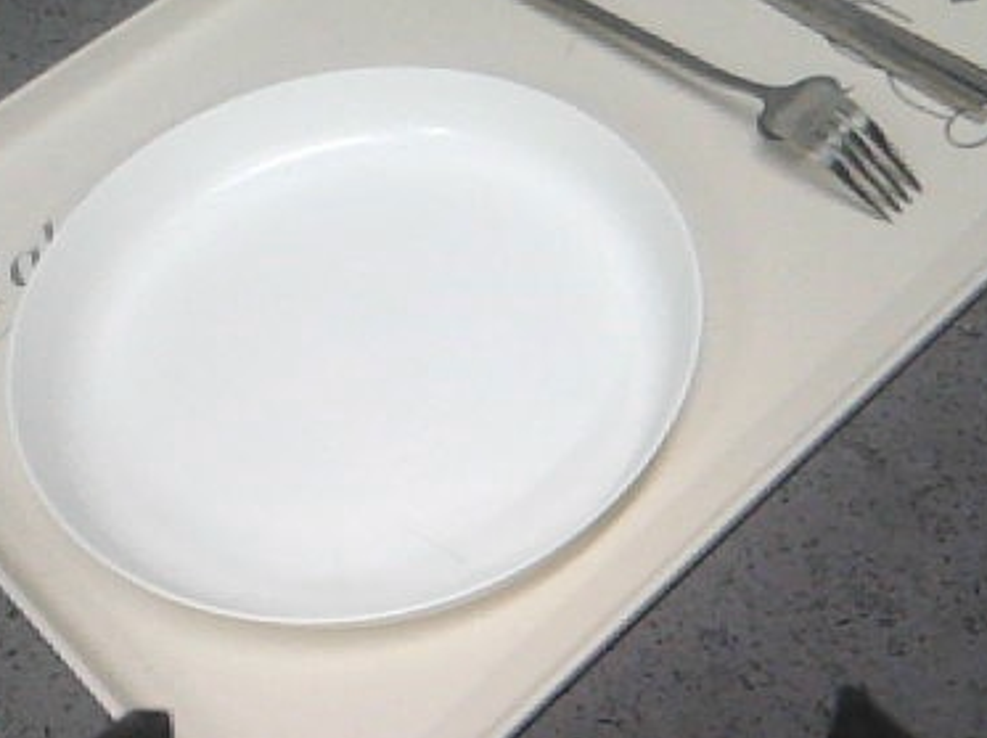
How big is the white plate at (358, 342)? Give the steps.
Actual size ~ 18.7 cm
Edge pixels: (11, 346), (697, 346)
Size in pixels = 697 - 11 = 686 px
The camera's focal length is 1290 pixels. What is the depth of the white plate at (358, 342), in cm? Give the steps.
Distance = focal length * actual size / size in pixels = 1290 * 18.7 / 686 = 35.2 cm
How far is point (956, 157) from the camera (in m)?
0.379
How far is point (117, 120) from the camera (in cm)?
42.2
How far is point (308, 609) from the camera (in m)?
0.321
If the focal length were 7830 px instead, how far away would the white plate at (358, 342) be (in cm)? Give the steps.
Distance = focal length * actual size / size in pixels = 7830 * 18.7 / 686 = 213.4 cm
